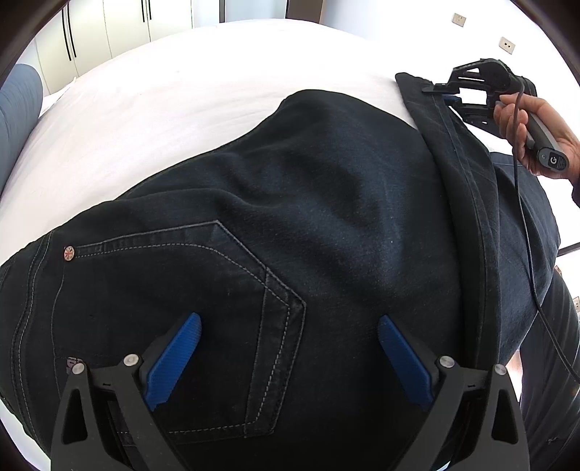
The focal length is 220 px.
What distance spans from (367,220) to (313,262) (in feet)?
0.14

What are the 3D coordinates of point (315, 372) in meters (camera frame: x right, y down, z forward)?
(0.016, 0.066, 0.106)

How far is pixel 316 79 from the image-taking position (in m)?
0.26

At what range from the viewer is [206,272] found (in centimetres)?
12.1

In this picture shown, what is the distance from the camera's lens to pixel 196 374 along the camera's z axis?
0.334 feet

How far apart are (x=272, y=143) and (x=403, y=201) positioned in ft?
0.36

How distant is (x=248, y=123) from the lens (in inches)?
8.03

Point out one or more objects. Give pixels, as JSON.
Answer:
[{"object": "white bed", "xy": [181, 91]}]

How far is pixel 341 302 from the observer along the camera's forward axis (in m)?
0.12

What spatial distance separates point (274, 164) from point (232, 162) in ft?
0.10

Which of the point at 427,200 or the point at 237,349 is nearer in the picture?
the point at 237,349

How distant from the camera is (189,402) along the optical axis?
3.70 inches

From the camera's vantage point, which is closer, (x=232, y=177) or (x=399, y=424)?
(x=399, y=424)

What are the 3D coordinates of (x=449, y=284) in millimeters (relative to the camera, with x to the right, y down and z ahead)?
(119, 26, 129)

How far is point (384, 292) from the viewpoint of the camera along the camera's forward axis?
0.12 meters

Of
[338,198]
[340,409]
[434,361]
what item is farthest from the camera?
[338,198]

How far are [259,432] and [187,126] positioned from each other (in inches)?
10.79

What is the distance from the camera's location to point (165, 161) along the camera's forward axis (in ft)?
0.60
